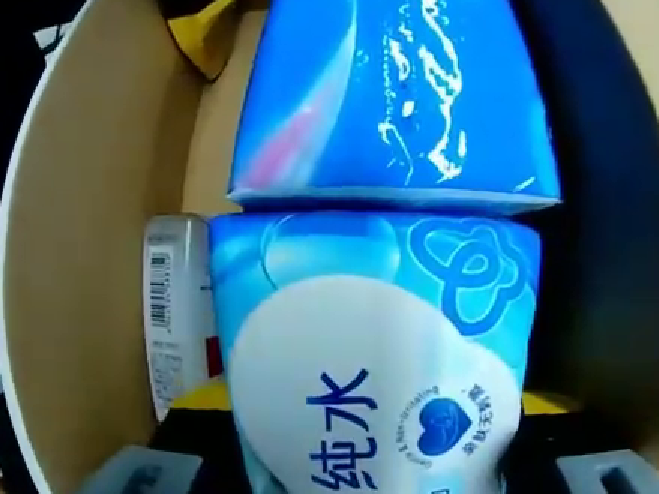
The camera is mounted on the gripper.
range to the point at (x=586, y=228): 0.06 metres.
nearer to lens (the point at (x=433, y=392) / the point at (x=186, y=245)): The point at (x=433, y=392).
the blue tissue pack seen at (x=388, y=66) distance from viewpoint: 0.08 metres.
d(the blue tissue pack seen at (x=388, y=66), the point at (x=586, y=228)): 0.07 metres.
